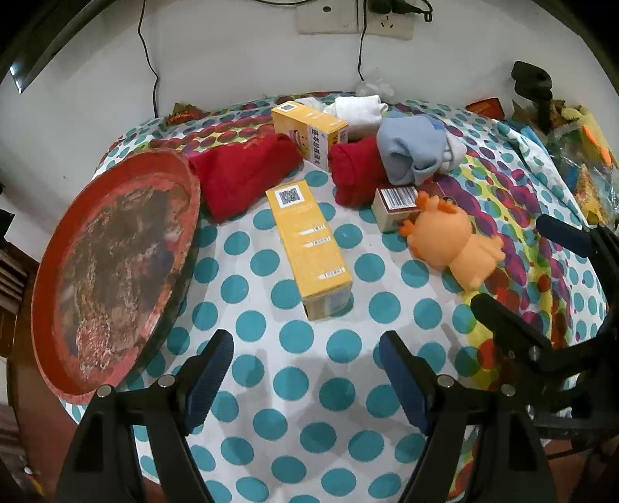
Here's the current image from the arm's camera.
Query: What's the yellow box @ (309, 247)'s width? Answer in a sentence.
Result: The real width of the yellow box @ (309, 247) is roughly 3.0 cm.
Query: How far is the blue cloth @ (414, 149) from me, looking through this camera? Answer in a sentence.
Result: The picture puts the blue cloth @ (414, 149) at a depth of 13.8 cm.
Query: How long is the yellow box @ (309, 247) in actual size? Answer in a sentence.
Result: Judging from the image, the yellow box @ (309, 247) is about 9.4 cm long.
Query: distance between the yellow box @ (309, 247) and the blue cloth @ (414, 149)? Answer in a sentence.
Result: The yellow box @ (309, 247) and the blue cloth @ (414, 149) sit about 10.2 cm from each other.
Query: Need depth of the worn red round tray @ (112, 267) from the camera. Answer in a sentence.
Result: The worn red round tray @ (112, 267) sits 20.8 cm from the camera.
